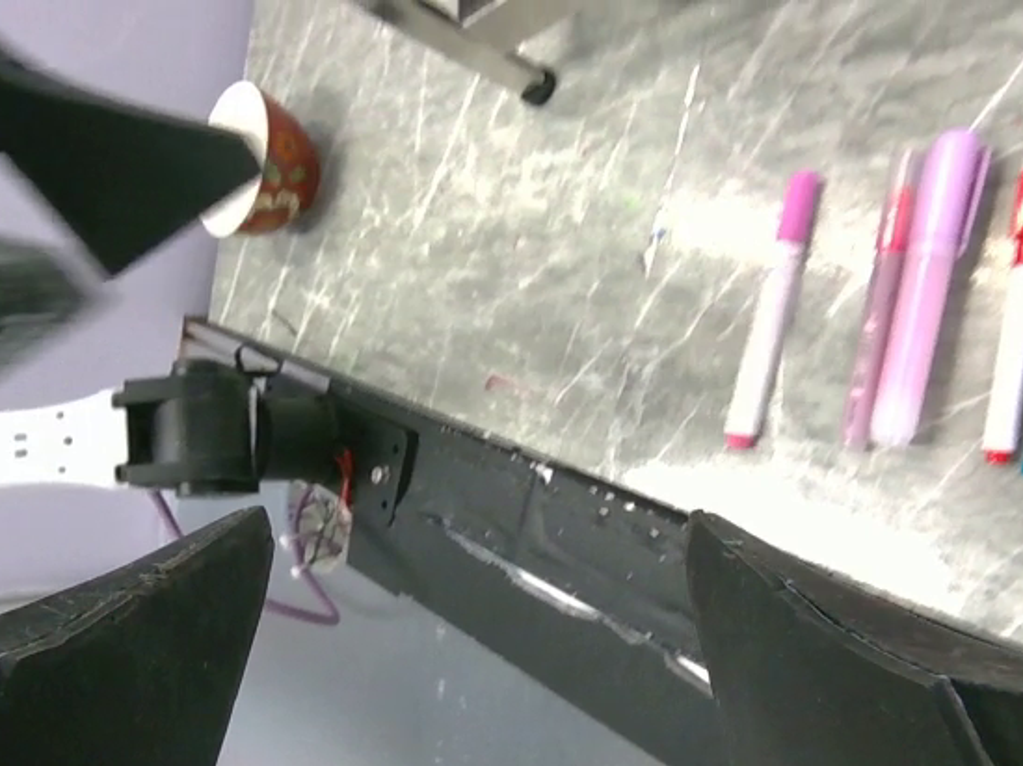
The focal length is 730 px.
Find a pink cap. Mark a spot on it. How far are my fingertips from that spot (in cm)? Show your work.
Where the fingertips would meet: pixel (473, 533), depth ≈ 14.9 cm
Pink cap: pixel (797, 214), depth ≈ 31.8 cm
Forward = object depth - fingertip depth = 31.8 - 14.9 = 16.9 cm
Right of the fingertips ≈ 13.5 cm
Down from the fingertips ≈ -11.8 cm
Straight-line distance = √(forward² + right² + down²) = √(16.9² + 13.5² + (-11.8)²) = 24.6 cm
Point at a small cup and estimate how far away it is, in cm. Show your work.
Pixel: (276, 196)
Edges: (257, 232), (268, 97)
Apparent size = √((268 - 257)² + (232 - 97)²) = 135 px
Physical size ≈ 9.8 cm
Distance from the camera = focal length · physical size / apparent size = 730 · 9.8 / 135 = 53.0 cm
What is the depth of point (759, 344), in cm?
33.3
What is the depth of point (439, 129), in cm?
49.1
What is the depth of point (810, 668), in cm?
9.0
